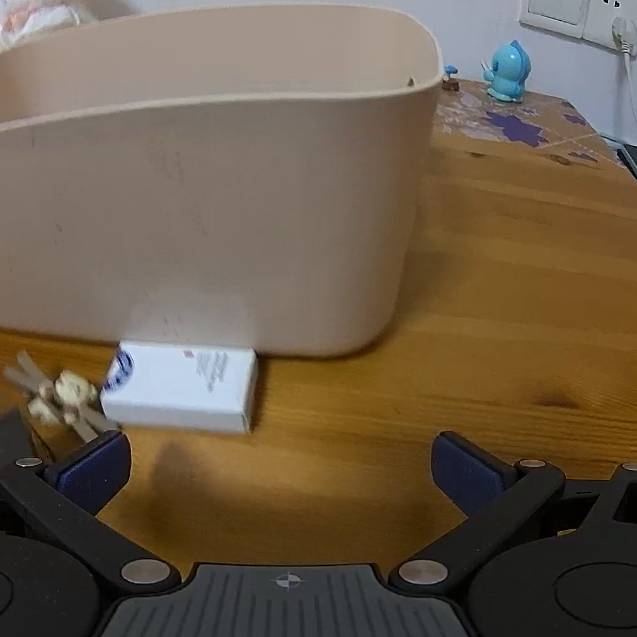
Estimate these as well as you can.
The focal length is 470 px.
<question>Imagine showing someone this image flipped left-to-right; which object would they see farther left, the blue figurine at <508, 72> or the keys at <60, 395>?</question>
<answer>the blue figurine</answer>
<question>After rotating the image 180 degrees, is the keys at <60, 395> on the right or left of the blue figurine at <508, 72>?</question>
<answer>right</answer>
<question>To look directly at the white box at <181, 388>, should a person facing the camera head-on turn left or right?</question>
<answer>right</answer>
